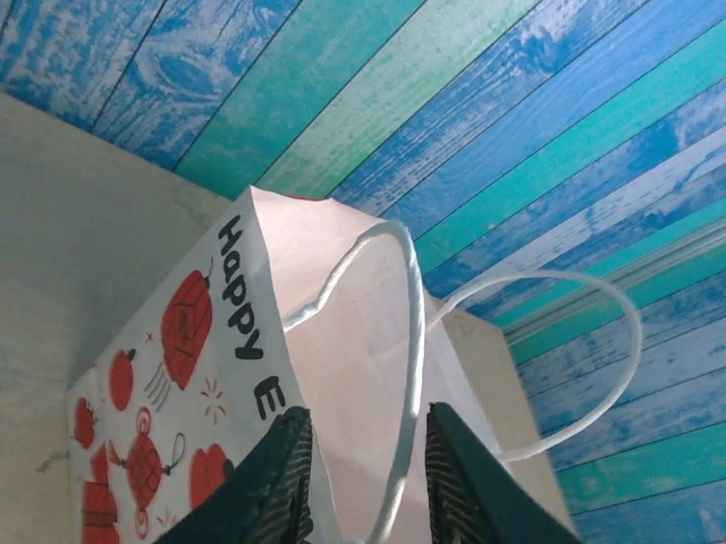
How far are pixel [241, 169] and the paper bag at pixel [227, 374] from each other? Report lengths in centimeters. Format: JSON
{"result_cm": 43.4}
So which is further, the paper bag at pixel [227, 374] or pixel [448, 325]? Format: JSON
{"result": "pixel [448, 325]"}
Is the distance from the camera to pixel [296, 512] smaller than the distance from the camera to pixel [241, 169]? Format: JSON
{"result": true}
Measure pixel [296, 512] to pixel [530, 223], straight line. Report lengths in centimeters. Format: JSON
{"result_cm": 76.3}
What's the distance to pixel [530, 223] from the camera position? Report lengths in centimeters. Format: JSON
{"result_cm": 77.0}
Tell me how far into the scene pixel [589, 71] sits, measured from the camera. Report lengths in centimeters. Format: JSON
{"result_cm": 54.6}
